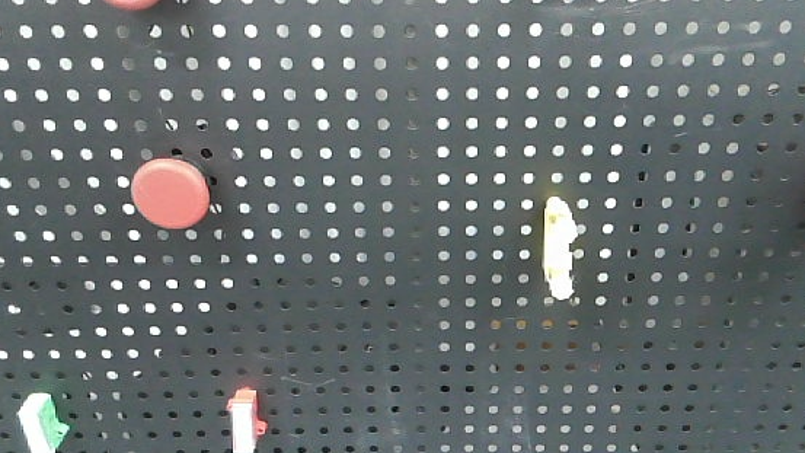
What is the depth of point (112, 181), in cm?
39.4
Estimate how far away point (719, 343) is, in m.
0.45
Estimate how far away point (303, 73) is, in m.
0.37
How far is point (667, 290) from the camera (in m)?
0.43
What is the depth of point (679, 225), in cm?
41.2
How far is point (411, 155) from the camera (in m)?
0.39
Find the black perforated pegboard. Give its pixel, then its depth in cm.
(322, 261), 41.6 cm
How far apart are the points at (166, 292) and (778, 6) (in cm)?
36.9
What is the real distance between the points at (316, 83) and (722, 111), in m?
0.22
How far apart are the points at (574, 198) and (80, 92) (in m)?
0.27
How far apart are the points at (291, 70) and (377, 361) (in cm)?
18.2
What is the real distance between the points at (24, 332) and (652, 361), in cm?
38.6
